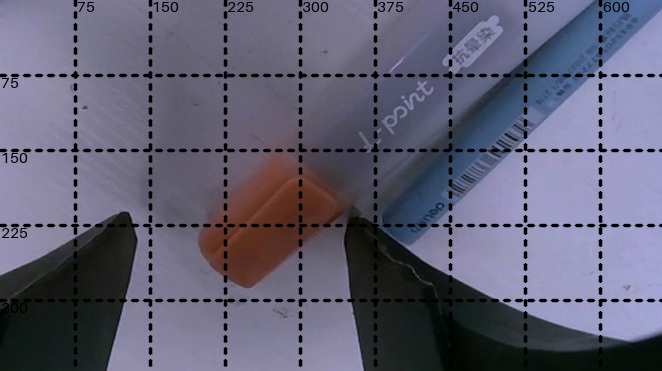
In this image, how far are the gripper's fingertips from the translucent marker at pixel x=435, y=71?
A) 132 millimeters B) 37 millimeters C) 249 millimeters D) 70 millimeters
D)

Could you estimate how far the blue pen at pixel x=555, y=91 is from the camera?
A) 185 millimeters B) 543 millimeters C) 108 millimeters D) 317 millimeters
C)

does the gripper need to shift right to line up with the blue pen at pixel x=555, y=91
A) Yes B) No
A)

